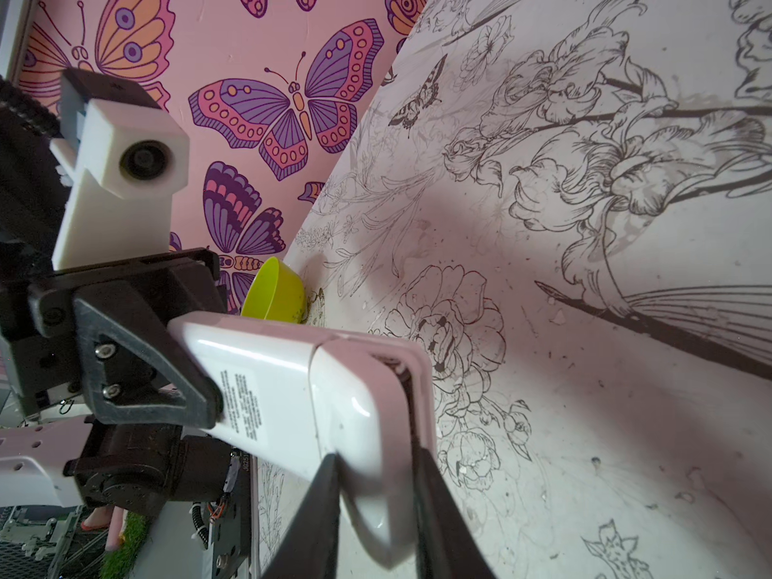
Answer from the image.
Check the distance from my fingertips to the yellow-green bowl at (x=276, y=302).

29.4 centimeters

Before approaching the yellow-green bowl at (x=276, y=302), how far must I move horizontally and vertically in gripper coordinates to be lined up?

left 10.4 centimeters / down 9.4 centimeters

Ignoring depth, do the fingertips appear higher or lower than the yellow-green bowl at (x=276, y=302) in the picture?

lower

